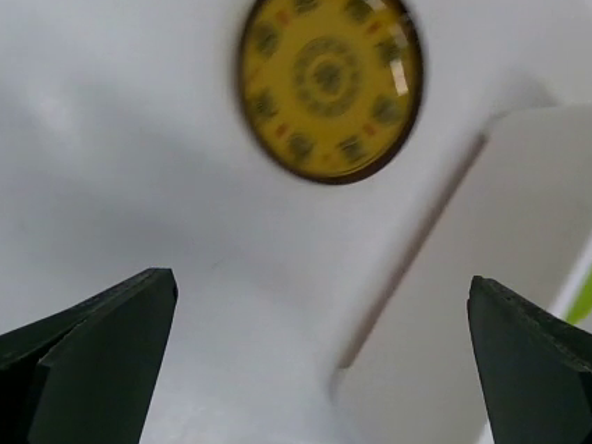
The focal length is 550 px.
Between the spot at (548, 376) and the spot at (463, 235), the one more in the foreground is the spot at (548, 376).
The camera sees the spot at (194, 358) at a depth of 381 millimeters.
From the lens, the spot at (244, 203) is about 374 millimeters away.
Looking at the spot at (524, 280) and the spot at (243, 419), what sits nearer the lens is the spot at (524, 280).
